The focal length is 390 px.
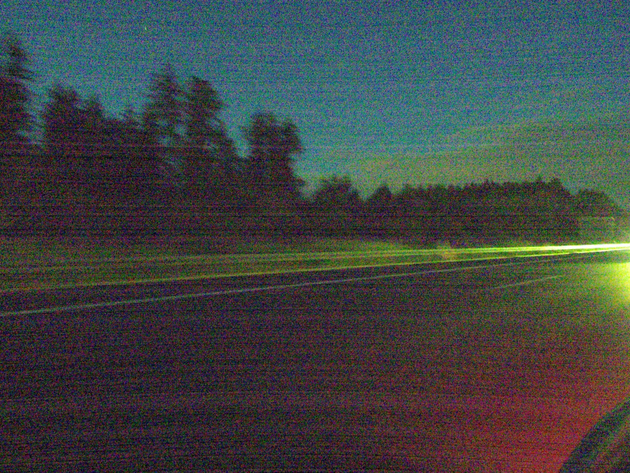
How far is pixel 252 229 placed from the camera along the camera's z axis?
23.3 metres

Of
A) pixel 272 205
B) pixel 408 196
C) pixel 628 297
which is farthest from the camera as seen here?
pixel 408 196

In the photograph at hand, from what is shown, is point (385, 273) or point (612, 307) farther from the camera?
point (385, 273)

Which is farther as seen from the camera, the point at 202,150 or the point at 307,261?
the point at 202,150

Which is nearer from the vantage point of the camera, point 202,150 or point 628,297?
point 628,297

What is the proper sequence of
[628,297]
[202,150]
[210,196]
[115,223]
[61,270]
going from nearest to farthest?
[628,297], [61,270], [115,223], [210,196], [202,150]

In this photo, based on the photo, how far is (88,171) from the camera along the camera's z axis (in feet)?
231

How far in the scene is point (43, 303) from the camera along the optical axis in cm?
774

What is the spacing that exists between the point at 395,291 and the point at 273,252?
7.99 m

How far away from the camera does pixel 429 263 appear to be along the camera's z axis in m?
21.0

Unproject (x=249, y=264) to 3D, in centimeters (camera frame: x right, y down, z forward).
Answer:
(-253, 102, 1482)

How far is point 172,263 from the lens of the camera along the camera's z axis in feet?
41.2

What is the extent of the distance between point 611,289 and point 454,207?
71.9 metres

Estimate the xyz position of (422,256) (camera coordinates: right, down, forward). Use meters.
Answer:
(6.24, 1.11, 23.18)

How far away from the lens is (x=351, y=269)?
16.5m

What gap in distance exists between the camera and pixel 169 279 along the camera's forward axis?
40.8ft

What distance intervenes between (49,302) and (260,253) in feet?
35.9

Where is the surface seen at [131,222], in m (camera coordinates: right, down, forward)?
(-9.48, -0.68, 19.65)

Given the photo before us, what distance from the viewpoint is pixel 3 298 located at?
8.29 metres

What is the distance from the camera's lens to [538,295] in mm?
10118

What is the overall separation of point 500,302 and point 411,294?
6.67 feet

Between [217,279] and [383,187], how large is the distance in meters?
60.5

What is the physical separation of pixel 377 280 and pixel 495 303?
462cm
